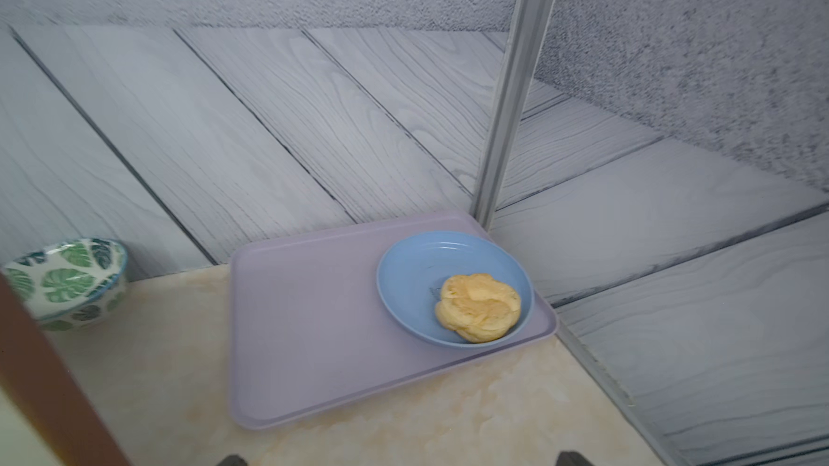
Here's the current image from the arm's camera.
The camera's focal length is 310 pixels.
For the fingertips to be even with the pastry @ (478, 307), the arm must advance 24 centimetres.
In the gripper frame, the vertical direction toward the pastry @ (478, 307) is down.
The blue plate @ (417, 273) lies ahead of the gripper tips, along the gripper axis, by 32 centimetres.
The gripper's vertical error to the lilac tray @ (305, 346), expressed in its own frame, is 13 centimetres down.
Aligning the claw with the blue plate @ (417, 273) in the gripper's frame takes 2 centimetres to the right and 9 centimetres down.
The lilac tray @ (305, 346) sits 27 centimetres from the gripper's fingertips.
